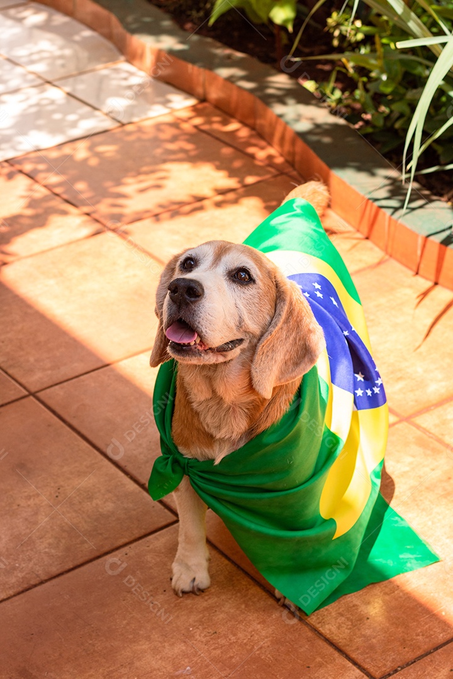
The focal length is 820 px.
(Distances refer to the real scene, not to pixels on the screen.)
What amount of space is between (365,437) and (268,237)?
3.68ft

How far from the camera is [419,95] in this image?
631cm

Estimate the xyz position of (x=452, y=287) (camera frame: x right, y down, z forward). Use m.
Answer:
(1.57, -0.36, 5.71)

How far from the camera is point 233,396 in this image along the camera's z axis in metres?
3.22

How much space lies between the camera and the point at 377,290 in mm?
5746

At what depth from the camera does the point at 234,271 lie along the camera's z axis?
123 inches

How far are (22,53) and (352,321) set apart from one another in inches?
261

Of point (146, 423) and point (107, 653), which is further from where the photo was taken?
point (146, 423)

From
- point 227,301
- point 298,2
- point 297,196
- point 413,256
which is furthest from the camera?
point 298,2

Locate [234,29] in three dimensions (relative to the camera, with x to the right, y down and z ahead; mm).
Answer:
(86, -3396, 9016)

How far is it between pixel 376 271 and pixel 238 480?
9.65ft

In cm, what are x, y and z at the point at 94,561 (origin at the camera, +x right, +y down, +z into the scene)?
(-62, 103, 384)

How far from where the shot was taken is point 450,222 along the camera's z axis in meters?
5.80

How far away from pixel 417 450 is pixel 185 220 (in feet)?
9.45

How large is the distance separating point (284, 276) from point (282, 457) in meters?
0.73

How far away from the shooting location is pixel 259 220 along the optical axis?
648 cm

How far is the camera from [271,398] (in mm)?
3273

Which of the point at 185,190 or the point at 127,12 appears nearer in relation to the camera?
the point at 185,190

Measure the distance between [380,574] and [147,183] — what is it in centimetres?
426

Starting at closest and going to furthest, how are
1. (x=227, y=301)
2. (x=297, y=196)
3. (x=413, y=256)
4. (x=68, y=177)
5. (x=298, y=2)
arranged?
1. (x=227, y=301)
2. (x=297, y=196)
3. (x=413, y=256)
4. (x=68, y=177)
5. (x=298, y=2)

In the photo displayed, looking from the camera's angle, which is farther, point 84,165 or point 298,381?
point 84,165

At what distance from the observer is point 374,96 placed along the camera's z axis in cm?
753

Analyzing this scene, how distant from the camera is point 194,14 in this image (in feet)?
30.7
